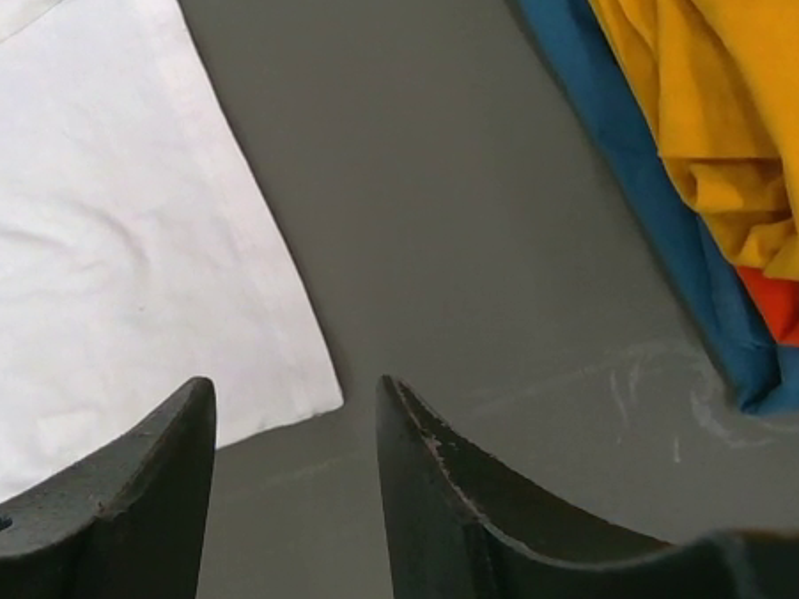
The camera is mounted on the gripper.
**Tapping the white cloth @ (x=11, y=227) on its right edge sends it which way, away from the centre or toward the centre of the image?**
away from the centre

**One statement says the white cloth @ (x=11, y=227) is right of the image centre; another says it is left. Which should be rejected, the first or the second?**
the first

